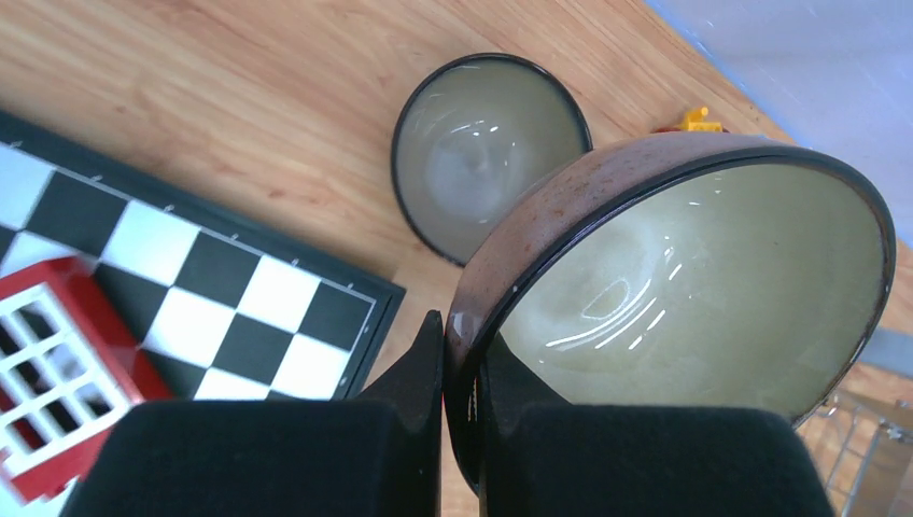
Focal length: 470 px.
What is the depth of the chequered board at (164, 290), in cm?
25.7
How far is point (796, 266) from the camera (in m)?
0.15
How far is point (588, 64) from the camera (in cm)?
34.6
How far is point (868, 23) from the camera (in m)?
0.29
